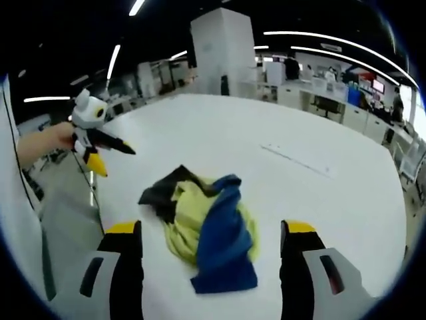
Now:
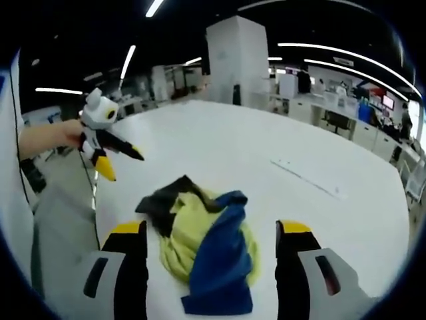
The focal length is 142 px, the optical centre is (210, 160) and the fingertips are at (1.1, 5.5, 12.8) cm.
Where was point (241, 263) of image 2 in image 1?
[242, 240]
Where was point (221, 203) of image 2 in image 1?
[217, 186]
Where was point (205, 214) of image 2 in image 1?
[204, 198]
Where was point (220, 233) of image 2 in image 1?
[219, 214]
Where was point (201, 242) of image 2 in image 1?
[202, 223]
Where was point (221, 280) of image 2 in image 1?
[225, 257]
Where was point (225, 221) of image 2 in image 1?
[222, 201]
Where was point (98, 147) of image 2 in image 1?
[89, 145]
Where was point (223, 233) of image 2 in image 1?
[221, 213]
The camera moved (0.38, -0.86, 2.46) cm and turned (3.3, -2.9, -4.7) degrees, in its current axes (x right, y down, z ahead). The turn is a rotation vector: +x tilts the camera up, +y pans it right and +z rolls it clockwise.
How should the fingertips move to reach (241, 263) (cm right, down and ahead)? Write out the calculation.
Match in image 1: (242, 240)
Lens distortion: too large to triangulate
Depth ~ 16.0 cm
Right of the camera ~ 4.5 cm
Down from the camera ~ 14.9 cm
From the fingertips = (right, down, depth) - fingertips = (4.5, 14.9, 16.0) - (1.1, 5.5, 12.8) = (3.4, 9.4, 3.2) cm
Would closing now pinch that exact spot? no
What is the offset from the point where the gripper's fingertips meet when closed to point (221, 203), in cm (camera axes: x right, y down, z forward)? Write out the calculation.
Match in image 1: (217, 186)
Lens distortion: small
Without the rotation = (217, 186) rotated by (-3.3, 2.9, 4.7) degrees = (222, 195)
Shift in y = 195 - 203 = -8 px, too small to triangulate
Depth ~ 28.8 cm
Right of the camera ~ 2.3 cm
Down from the camera ~ 9.1 cm
From the fingertips = (right, down, depth) - fingertips = (2.3, 9.1, 28.8) - (1.1, 5.5, 12.8) = (1.2, 3.6, 16.0) cm
Would closing now pinch that exact spot? no
